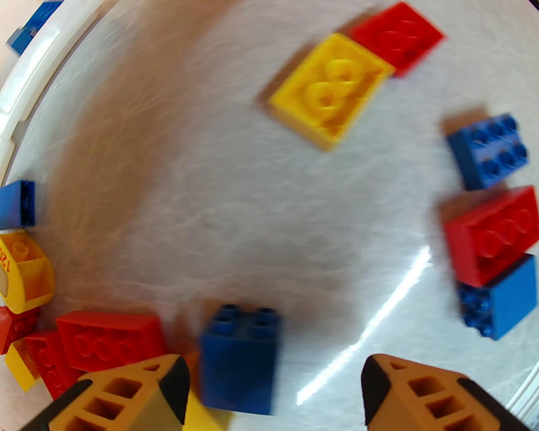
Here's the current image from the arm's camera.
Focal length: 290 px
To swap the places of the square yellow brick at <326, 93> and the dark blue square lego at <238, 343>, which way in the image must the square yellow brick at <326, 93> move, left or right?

Left

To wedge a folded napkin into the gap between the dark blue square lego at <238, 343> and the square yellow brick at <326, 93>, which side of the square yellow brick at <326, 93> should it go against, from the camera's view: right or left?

Left

